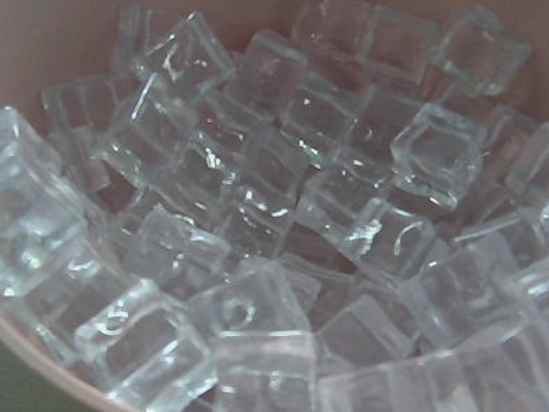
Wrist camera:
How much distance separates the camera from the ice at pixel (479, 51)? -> Looks like 8.4 inches.
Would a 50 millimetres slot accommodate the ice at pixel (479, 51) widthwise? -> yes
